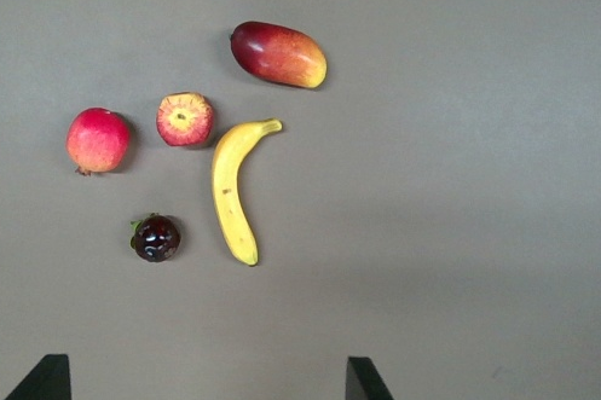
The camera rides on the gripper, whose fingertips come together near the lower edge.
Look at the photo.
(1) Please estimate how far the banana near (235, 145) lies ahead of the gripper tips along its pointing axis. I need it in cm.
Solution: Still 43.2 centimeters.
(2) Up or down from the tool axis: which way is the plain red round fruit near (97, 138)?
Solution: You'd move up.
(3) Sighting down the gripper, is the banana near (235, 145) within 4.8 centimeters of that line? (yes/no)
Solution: no
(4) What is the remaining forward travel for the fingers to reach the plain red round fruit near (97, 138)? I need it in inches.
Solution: It's 15.9 inches.
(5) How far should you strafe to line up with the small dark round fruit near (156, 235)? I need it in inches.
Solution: Something like 3.6 inches to the left.
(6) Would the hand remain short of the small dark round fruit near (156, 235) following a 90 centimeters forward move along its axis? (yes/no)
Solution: no
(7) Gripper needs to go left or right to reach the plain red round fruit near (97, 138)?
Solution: The plain red round fruit near (97, 138)? left.
